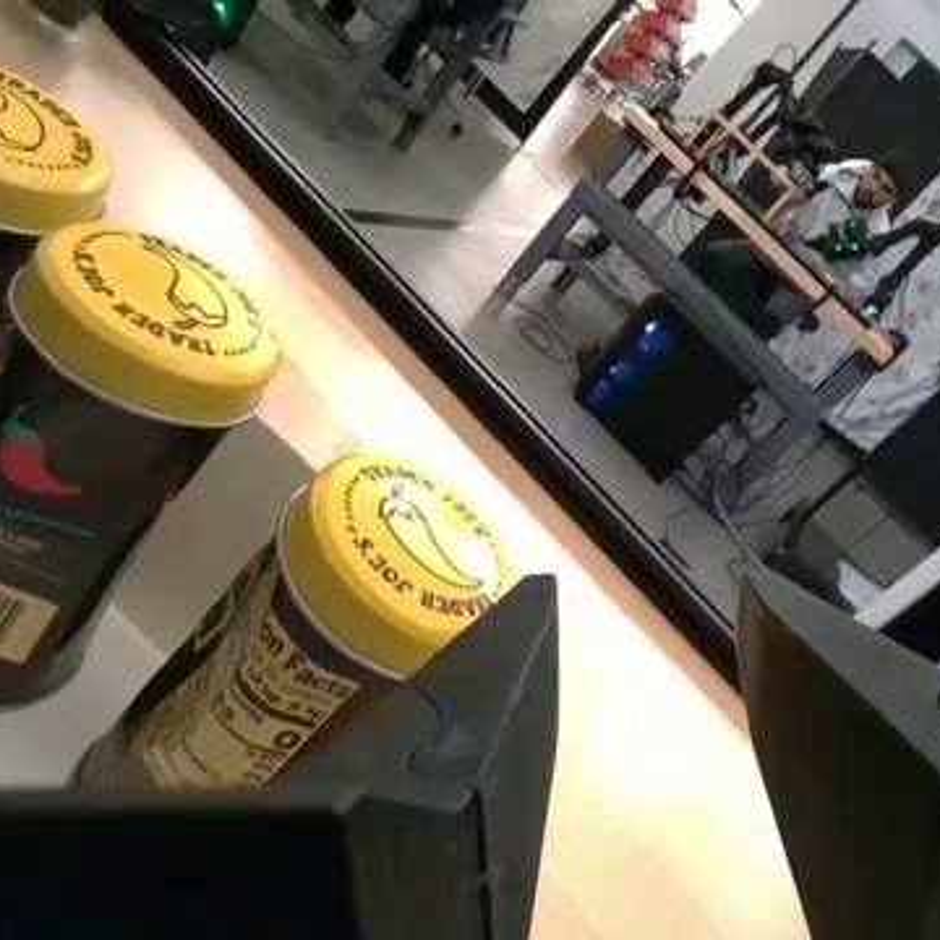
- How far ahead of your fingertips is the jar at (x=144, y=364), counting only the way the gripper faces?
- 5.6 centimetres forward.
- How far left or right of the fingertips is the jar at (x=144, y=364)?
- 9.0 centimetres left, approximately.
